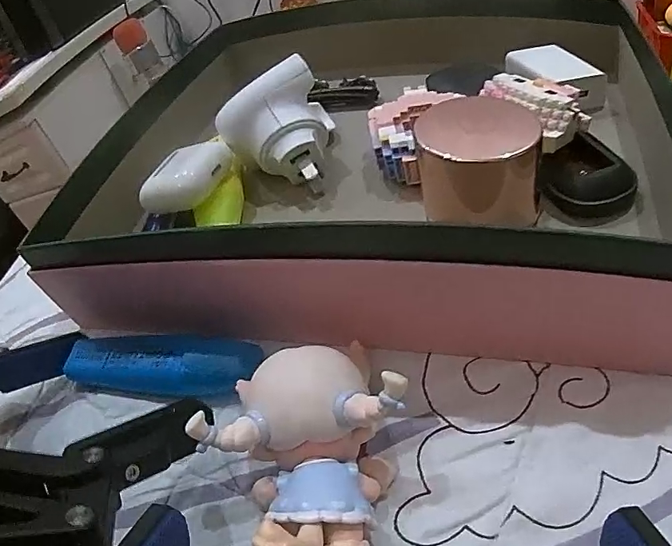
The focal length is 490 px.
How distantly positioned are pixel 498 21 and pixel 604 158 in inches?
5.61

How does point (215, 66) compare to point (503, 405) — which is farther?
point (215, 66)

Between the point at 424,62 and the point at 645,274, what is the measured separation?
0.810ft

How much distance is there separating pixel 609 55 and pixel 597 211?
5.98 inches

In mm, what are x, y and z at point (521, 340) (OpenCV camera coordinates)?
(60, 21, 151)

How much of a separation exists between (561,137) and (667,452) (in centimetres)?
13.1

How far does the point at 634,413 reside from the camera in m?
0.135

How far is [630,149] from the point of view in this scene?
0.216 m

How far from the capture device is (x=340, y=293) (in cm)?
16.0

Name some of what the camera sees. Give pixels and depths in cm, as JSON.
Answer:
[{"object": "blue dress", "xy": [314, 464], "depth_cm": 13.5}, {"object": "dark-rimmed box", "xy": [386, 303], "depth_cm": 15.7}, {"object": "white case", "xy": [186, 175], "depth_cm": 22.2}, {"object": "yellow highlighter", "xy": [222, 199], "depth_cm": 23.3}, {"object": "marker", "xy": [162, 367], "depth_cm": 18.5}, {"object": "white plug adapter", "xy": [274, 119], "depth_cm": 23.2}]

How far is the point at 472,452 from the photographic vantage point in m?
0.143

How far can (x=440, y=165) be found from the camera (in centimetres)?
16.2

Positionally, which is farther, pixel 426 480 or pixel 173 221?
pixel 173 221

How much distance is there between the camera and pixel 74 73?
3.017ft

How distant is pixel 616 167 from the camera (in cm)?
18.8

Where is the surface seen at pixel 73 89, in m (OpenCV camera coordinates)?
(-0.574, -0.425, 0.925)

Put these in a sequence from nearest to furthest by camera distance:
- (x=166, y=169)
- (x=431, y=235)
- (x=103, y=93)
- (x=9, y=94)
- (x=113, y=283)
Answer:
1. (x=431, y=235)
2. (x=113, y=283)
3. (x=166, y=169)
4. (x=9, y=94)
5. (x=103, y=93)

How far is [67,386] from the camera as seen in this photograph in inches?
8.30
